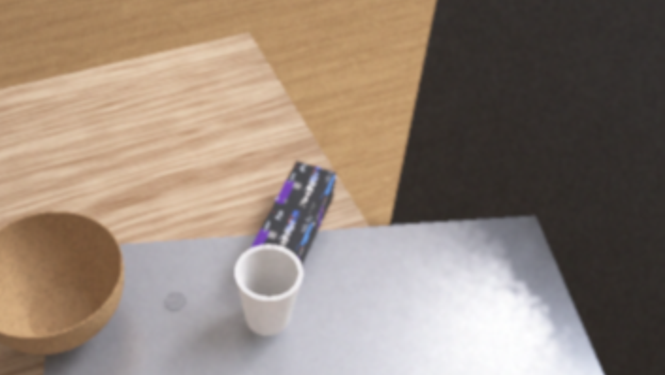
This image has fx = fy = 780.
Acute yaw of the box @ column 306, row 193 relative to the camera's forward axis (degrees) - 14 degrees
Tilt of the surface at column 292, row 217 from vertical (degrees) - 90 degrees
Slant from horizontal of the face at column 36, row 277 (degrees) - 41 degrees
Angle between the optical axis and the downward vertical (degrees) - 42 degrees
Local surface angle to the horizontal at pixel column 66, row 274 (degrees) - 39 degrees
